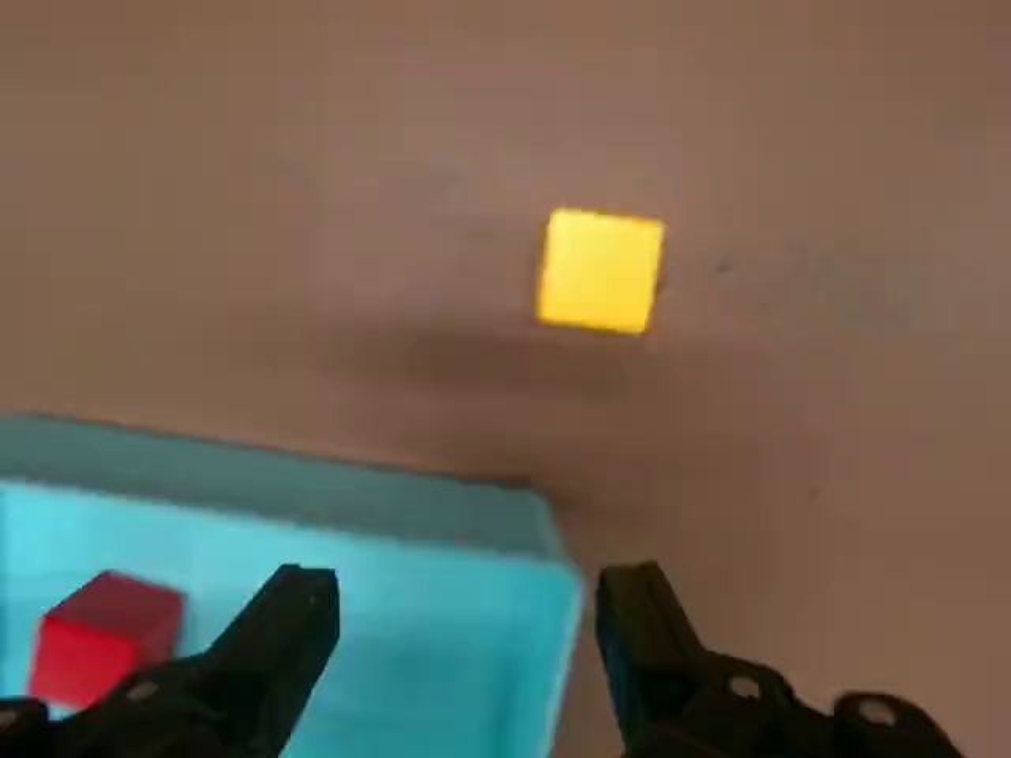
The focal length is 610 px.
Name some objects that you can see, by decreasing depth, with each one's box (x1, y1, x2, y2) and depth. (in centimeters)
light blue bin: [0, 417, 583, 758], 34.9 cm
red cube: [28, 572, 183, 707], 31.1 cm
yellow cube: [537, 208, 665, 333], 26.7 cm

